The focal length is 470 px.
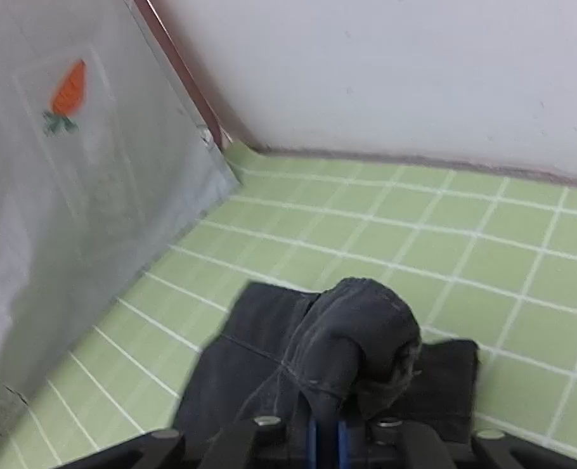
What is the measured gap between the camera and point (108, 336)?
42.9cm

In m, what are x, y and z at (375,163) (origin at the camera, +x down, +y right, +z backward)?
(-0.065, 0.077, -0.417)

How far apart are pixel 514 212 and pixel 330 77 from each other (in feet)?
0.616

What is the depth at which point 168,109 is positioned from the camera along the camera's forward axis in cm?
46.4

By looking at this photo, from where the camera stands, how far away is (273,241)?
16.06 inches

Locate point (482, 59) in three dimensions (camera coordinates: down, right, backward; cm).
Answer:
(-11.7, 12.2, -27.5)

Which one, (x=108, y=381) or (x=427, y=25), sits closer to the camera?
(x=427, y=25)

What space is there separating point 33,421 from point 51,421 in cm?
3.6

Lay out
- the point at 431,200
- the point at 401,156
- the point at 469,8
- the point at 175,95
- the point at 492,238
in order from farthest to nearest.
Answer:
1. the point at 175,95
2. the point at 401,156
3. the point at 431,200
4. the point at 492,238
5. the point at 469,8

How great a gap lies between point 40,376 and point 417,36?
0.466 m

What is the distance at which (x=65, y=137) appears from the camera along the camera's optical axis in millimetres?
393

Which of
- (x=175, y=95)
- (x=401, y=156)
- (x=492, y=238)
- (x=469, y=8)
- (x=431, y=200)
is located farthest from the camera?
(x=175, y=95)

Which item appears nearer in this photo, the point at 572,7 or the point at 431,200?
the point at 572,7

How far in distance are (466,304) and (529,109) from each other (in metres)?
0.138

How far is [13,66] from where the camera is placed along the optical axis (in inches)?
13.45

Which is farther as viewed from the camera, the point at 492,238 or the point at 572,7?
the point at 492,238

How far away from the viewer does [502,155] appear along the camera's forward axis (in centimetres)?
32.7

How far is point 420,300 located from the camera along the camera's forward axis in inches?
11.36

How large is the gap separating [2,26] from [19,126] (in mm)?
92

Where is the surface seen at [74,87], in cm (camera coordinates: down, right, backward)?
(-13.7, -19.6, -38.7)

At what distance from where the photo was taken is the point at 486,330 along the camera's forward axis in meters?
0.250

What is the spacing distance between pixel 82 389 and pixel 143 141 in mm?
246

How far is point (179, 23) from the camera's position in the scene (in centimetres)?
44.4
